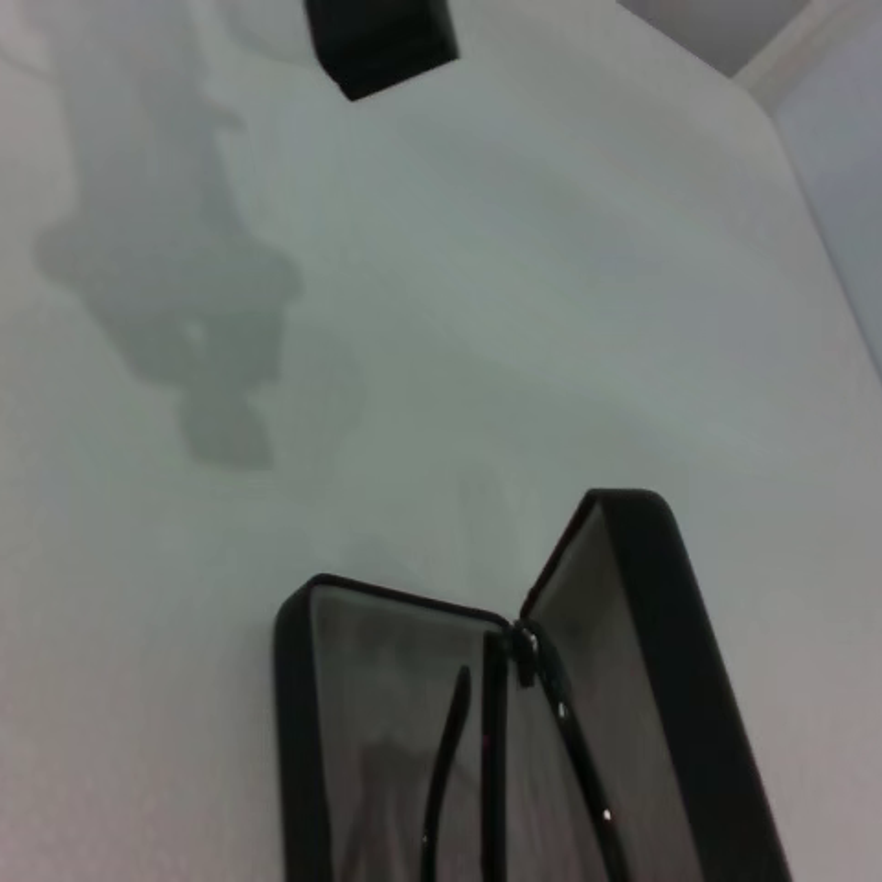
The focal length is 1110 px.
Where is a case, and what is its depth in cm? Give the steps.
Location: (563, 743)
Endpoints: (276, 686), (728, 686)
Span in pixels = 728 − 276 = 452 px
True span ≈ 9.7 cm
Depth = focal length × true span ÷ span in pixels = 1110 × 9.7 ÷ 452 = 23.8 cm
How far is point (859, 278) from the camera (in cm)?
58.3
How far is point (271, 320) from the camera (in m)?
0.33
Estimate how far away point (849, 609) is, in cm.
42.6
